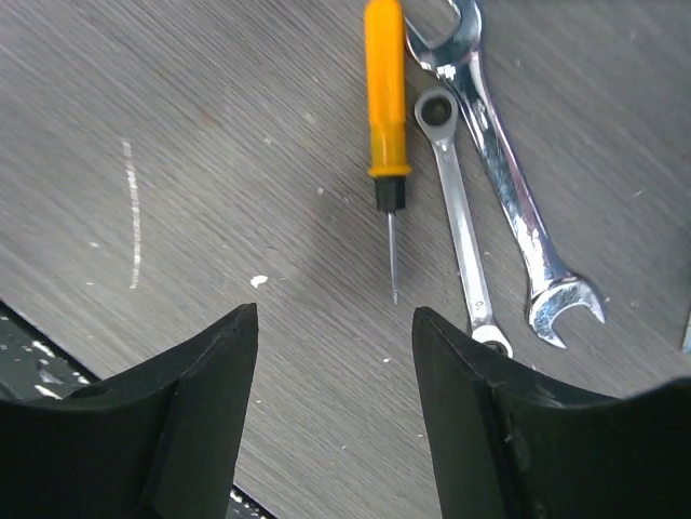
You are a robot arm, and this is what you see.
how much further back is the surface at column 373, row 471 compared to the surface at column 541, row 278
A) 2 centimetres B) 4 centimetres C) 17 centimetres D) 9 centimetres
Answer: B) 4 centimetres
What's the camera depth reading for the surface at column 545, row 174?
A) 4 centimetres B) 19 centimetres C) 9 centimetres D) 2 centimetres
Answer: B) 19 centimetres
Which is nearest the camera out of the surface at column 84, row 323 and the surface at column 384, row 112?
A) the surface at column 384, row 112 B) the surface at column 84, row 323
Answer: A) the surface at column 384, row 112
In the actual world, the surface at column 341, row 183 is how far from the surface at column 373, row 471?
A) 9 centimetres B) 30 centimetres C) 17 centimetres
Answer: C) 17 centimetres
What's the depth of the surface at column 341, row 183 in this frame?
A) 11 centimetres B) 20 centimetres
Answer: B) 20 centimetres
